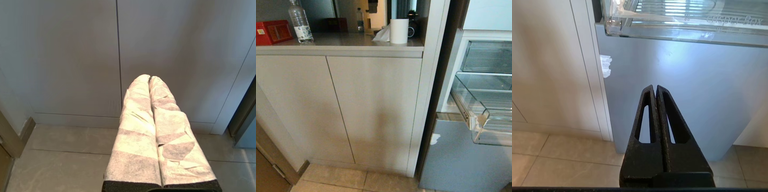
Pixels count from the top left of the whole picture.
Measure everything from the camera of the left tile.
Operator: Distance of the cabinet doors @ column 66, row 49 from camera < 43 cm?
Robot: No
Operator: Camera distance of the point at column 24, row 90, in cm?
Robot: 97.3 cm
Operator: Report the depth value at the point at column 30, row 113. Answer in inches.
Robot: 43.7 in
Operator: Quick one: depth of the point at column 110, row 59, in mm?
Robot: 816 mm
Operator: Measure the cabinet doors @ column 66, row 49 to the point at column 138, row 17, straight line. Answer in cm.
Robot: 28.6 cm
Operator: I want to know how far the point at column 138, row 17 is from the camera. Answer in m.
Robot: 0.683 m
